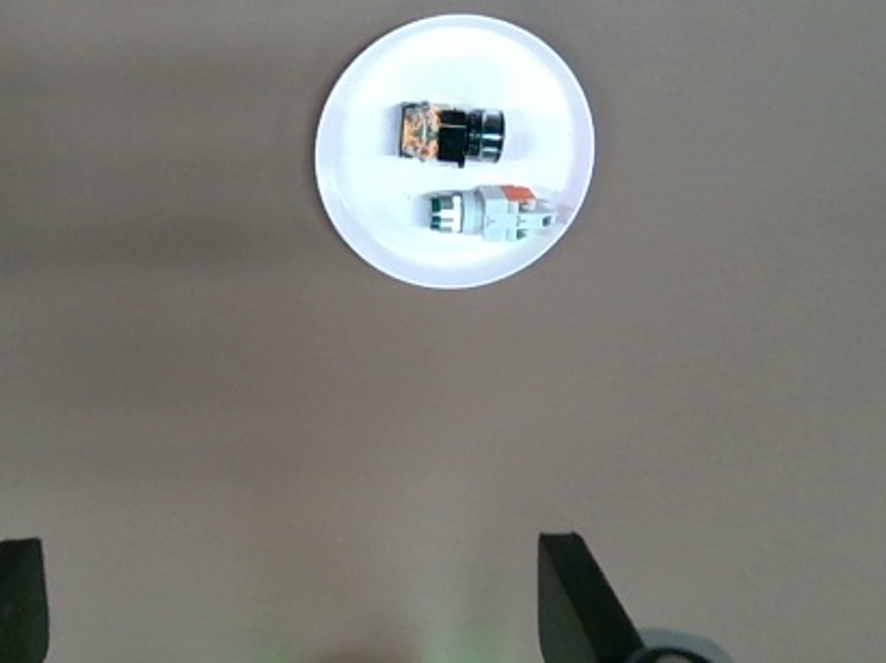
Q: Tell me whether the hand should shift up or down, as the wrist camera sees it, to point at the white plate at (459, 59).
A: Up.
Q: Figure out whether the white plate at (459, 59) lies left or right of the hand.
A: Right.
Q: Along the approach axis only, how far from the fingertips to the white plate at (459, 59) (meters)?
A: 0.397 meters.
